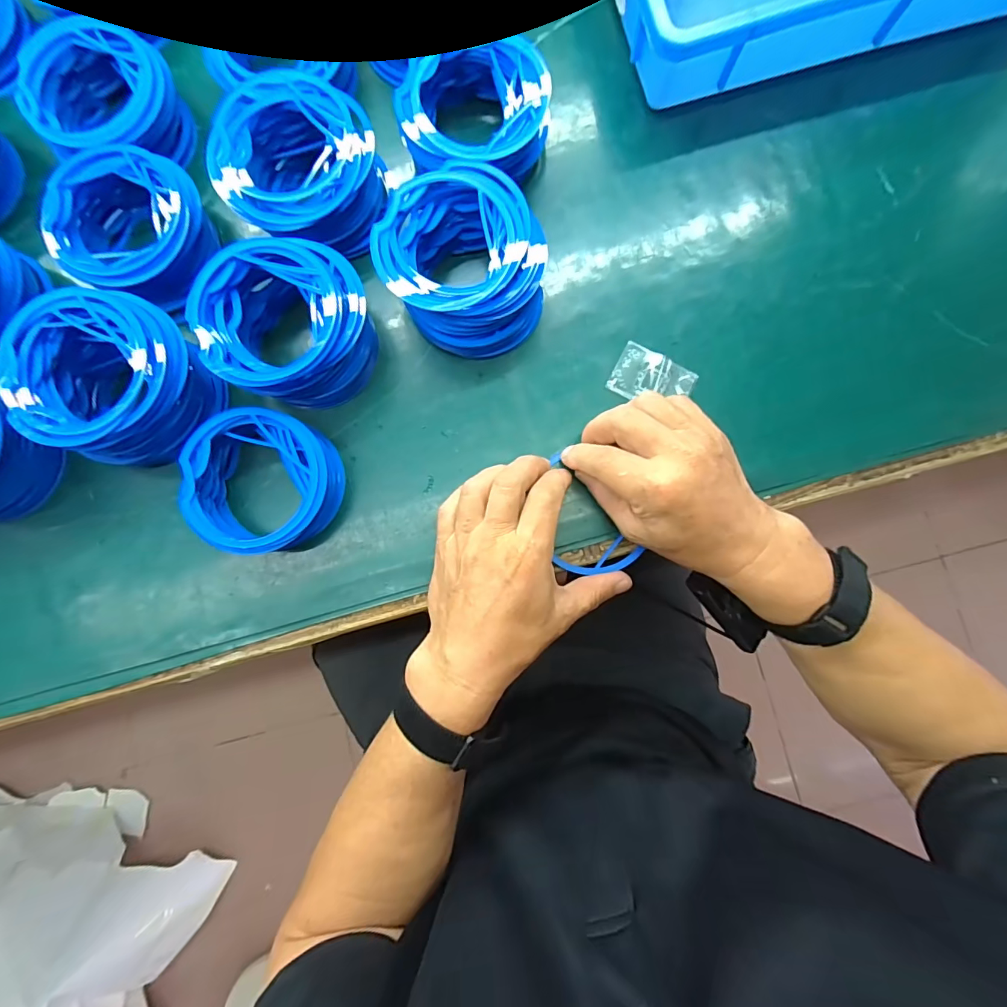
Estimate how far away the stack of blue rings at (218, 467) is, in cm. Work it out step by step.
Opposite edges: (181, 480), (345, 480)
Physical size ≈ 11.7 cm
Size in pixels = 345 - 181 = 164 px
Focal length ≈ 450 px
Distance from the camera = focal length * physical size / size in pixels = 450 * 11.7 / 164 = 32.1 cm
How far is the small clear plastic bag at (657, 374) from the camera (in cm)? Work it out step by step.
Opposite edges: (618, 358), (690, 394)
Physical size ≈ 6.0 cm
Size in pixels = sqrt((690 - 618)^2 + (394 - 358)^2) = 80 px
Distance from the camera = focal length * physical size / size in pixels = 450 * 6.0 / 80 = 33.8 cm
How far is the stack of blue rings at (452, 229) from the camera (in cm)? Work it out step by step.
Opposite edges: (465, 163), (465, 358)
Physical size ≈ 13.8 cm
Size in pixels = 358 - 163 = 195 px
Distance from the camera = focal length * physical size / size in pixels = 450 * 13.8 / 195 = 31.8 cm
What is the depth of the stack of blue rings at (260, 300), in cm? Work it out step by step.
Opposite edges: (187, 321), (372, 321)
Physical size ≈ 13.1 cm
Size in pixels = 372 - 187 = 185 px
Distance from the camera = focal length * physical size / size in pixels = 450 * 13.1 / 185 = 31.9 cm
